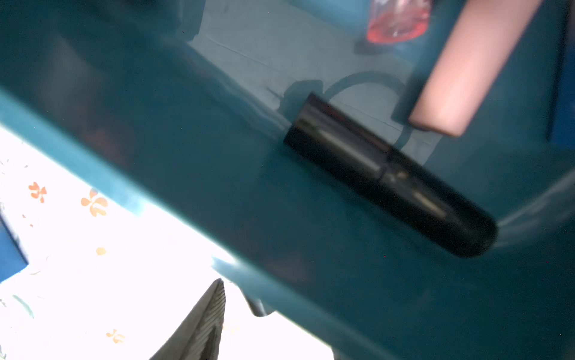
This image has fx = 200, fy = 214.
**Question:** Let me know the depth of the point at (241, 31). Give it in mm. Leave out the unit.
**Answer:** 77

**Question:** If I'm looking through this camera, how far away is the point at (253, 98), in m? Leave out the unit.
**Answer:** 0.083

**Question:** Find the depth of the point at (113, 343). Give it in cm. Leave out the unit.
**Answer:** 14.4

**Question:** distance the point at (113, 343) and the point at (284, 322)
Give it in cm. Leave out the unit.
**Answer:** 12.7

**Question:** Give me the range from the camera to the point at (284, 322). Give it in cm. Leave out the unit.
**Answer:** 11.9

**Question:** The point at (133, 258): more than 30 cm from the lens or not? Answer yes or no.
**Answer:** No.

